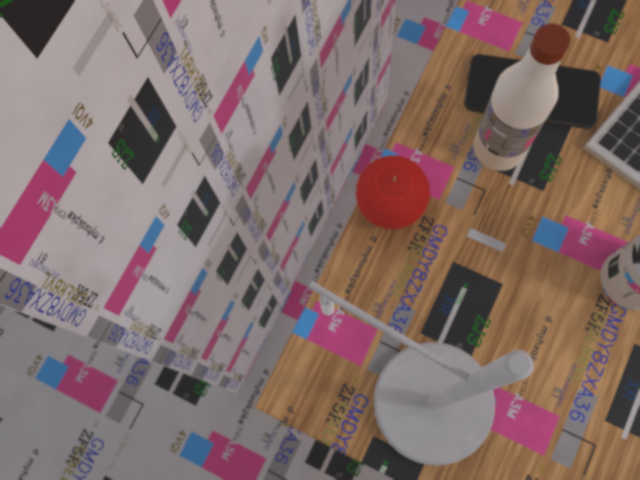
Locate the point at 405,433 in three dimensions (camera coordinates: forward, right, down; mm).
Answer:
(729, 88, 199)

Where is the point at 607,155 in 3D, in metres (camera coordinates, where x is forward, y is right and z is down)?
(0.799, 0.324, -0.095)

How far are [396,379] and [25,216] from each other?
0.412 meters

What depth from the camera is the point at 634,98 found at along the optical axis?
0.816 meters

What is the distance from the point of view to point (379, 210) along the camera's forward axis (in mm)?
746

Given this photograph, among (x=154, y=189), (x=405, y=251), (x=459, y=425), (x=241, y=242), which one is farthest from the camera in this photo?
(x=241, y=242)

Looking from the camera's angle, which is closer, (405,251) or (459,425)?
(459,425)

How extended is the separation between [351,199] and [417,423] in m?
0.976

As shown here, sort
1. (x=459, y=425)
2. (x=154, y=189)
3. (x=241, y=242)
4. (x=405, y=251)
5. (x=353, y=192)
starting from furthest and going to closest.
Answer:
(x=353, y=192) > (x=241, y=242) > (x=405, y=251) > (x=459, y=425) > (x=154, y=189)

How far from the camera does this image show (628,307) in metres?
0.752

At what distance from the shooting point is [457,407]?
734 millimetres

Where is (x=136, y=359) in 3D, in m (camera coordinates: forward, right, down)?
(1.588, -0.411, 0.268)

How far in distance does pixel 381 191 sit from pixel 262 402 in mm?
258

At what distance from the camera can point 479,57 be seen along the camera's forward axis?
2.776ft

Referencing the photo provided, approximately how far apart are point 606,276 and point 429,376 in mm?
216

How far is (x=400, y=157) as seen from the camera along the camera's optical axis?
0.761 m

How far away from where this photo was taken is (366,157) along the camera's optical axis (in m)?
1.691

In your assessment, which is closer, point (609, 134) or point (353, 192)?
point (609, 134)

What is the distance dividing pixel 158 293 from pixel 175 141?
21.3cm

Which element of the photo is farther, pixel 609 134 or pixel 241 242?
pixel 241 242

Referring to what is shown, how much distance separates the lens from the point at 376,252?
31.36 inches

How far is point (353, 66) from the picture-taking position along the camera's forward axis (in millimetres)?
1237

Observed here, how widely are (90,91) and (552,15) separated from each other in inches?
23.57
